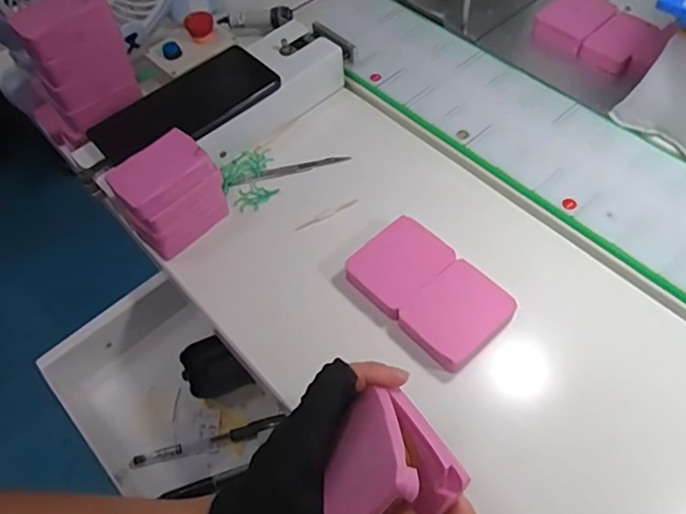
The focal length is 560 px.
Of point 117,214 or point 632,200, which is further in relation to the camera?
point 117,214

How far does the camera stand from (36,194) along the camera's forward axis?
1.544 metres

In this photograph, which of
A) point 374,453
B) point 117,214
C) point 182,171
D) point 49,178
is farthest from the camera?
point 49,178

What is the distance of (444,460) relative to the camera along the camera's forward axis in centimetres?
28.9

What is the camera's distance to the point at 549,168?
48.6 centimetres

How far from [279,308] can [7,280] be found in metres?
1.315

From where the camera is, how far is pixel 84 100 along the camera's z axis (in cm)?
49.1

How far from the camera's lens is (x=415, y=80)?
1.829ft

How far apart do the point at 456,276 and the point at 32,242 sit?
4.702 ft

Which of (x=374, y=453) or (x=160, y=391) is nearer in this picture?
(x=374, y=453)

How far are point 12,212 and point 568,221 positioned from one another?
1538mm

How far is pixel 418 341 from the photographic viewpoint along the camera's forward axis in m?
0.400

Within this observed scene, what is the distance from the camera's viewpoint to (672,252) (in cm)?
42.8

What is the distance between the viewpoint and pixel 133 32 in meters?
0.584

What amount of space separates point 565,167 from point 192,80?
344 millimetres

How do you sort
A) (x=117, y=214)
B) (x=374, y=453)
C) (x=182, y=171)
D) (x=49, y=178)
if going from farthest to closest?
(x=49, y=178) → (x=117, y=214) → (x=182, y=171) → (x=374, y=453)

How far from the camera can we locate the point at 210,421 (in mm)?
510

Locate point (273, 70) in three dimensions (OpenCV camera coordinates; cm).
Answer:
(-6.3, -16.9, 51.1)

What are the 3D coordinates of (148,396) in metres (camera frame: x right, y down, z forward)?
(-0.178, 0.127, 0.515)

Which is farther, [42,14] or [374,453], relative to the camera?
[42,14]

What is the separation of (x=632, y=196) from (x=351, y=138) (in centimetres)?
24.6

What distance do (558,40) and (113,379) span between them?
1.845 feet

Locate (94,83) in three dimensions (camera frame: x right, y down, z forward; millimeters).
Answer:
(-214, -150, 485)
